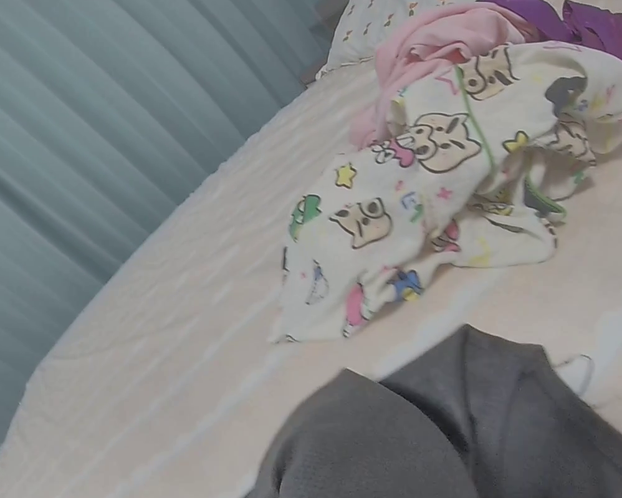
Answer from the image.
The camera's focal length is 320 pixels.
closer to camera: the spot at pixel (161, 482) or the spot at pixel (106, 428)? Answer in JSON. -> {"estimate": "spot at pixel (161, 482)"}
Which is nearer in depth, the spot at pixel (229, 442) or the spot at pixel (5, 225)? Answer in JSON. -> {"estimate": "spot at pixel (229, 442)"}
Find the depth of the spot at pixel (76, 72). Give it in centimetres. Answer in JSON. -> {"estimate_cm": 109.8}
Is the spot at pixel (181, 491) more distant from the camera than 30 cm? Answer in JSON. -> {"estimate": false}
